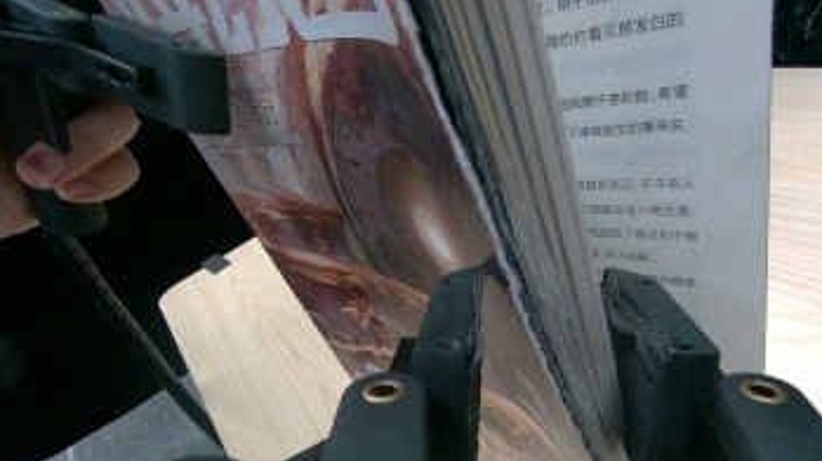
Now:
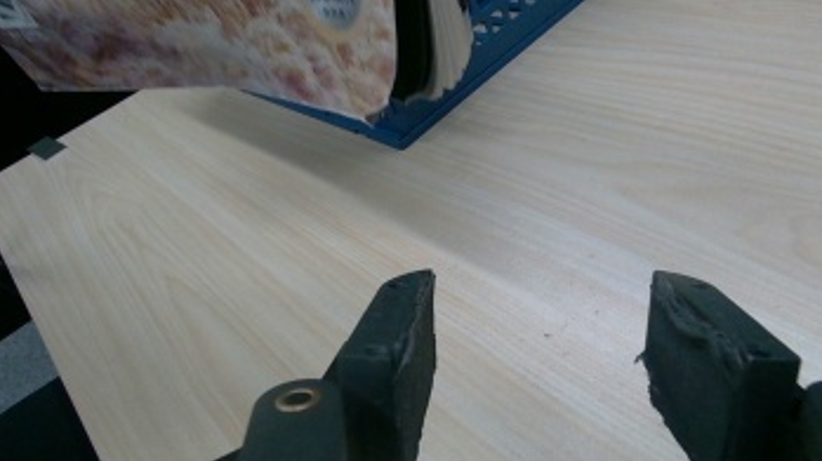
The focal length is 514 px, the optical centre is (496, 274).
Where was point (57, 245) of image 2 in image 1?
[228, 352]
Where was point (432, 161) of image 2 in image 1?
hidden
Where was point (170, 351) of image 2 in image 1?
hidden
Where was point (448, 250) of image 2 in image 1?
hidden
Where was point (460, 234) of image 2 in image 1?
hidden
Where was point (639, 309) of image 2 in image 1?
hidden
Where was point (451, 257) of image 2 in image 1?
hidden
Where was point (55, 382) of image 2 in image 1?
out of view
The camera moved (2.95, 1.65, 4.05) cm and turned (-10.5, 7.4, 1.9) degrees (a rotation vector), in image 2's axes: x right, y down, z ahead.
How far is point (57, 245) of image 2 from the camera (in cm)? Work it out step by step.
Match in image 1: (228, 352)
Lens distortion: small
Corrected for the turn = (228, 352) rotated by (10.5, -7.4, -1.9) degrees = (143, 270)
Shift in x = 143 − 57 = 86 px
Pixels from centre = 143 − 496 = -353 px
Depth = (focal length × move right − pixels from centre × move ahead) / shift = (514 × 2.95 − (-353) × 4.05) / 86 = (1516.3 − (-1429.65)) / 86 = 2945.95 / 86 = 34.3 cm
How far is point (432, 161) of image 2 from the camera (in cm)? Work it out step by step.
Match in image 1: hidden, so can't triangulate
Estimated depth ≈ 30.2 cm
